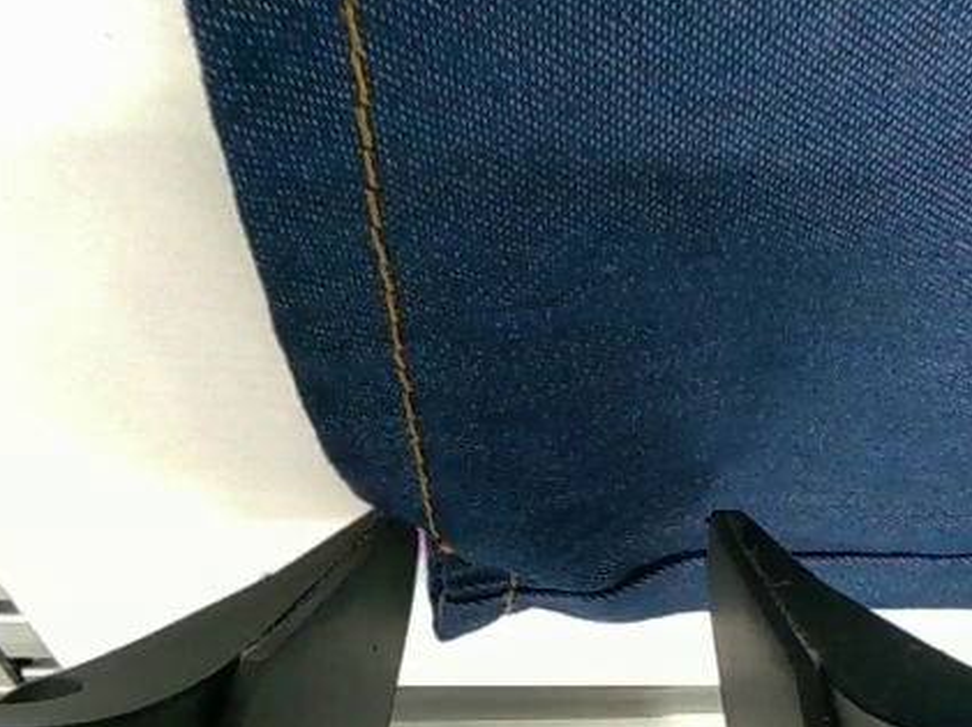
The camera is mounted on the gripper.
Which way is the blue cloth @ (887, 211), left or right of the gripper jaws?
Right
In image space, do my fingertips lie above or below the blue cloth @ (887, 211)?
Below
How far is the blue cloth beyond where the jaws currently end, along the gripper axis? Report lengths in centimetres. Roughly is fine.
1 cm
